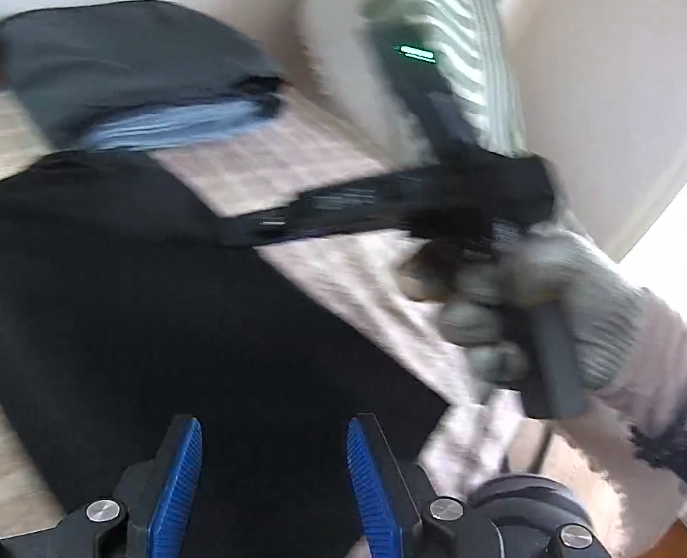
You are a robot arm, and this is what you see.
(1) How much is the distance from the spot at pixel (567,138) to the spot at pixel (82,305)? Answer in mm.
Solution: About 1204 mm.
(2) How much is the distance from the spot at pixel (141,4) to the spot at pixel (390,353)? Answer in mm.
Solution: About 532 mm.
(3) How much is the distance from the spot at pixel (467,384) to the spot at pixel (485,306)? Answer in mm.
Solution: About 154 mm.
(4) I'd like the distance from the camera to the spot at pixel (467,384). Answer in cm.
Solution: About 35.2 cm.
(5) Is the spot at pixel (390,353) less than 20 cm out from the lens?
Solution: No.
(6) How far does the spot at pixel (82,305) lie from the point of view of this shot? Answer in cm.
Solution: About 21.9 cm.
